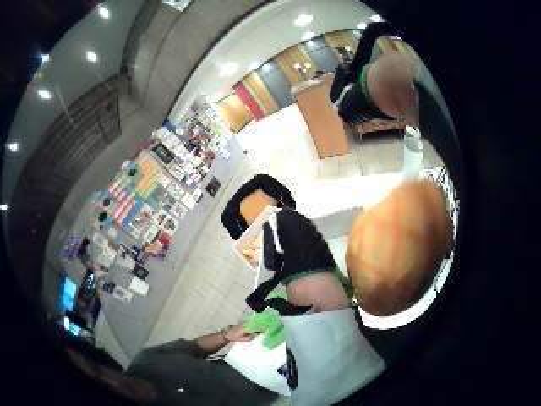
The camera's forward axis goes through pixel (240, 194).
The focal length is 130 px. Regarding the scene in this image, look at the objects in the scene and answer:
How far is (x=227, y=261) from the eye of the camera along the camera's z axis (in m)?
1.619

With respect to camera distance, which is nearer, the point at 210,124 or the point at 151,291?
the point at 151,291

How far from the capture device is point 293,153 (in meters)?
2.318

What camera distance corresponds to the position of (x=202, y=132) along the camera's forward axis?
2.651m

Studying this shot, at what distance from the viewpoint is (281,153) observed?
2.570 meters

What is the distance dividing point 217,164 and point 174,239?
5.801 ft

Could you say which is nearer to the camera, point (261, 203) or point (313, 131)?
point (261, 203)

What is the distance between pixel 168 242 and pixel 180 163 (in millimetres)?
1412

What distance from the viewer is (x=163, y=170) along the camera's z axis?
2.005 m

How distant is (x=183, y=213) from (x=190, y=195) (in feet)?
1.206

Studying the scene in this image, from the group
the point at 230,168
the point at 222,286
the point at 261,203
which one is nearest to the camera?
the point at 261,203

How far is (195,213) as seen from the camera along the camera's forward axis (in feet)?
7.726

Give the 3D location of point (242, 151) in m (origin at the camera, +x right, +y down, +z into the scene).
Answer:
(0.071, -1.187, 3.535)

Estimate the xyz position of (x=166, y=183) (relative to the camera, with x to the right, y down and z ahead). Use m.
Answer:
(-1.240, -0.179, 2.031)

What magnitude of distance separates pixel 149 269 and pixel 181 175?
169.9 cm

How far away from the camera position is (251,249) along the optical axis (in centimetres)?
85.6

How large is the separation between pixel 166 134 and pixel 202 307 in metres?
2.798

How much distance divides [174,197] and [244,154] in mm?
2235

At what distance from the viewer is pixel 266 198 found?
94.4 cm

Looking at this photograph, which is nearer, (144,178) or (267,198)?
(267,198)

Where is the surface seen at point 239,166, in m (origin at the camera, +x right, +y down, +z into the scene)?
(-0.021, -0.719, 3.376)

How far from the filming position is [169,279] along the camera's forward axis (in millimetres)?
1774

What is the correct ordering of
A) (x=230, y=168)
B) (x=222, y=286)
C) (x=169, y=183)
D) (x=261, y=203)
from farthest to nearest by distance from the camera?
(x=230, y=168) > (x=169, y=183) > (x=222, y=286) > (x=261, y=203)
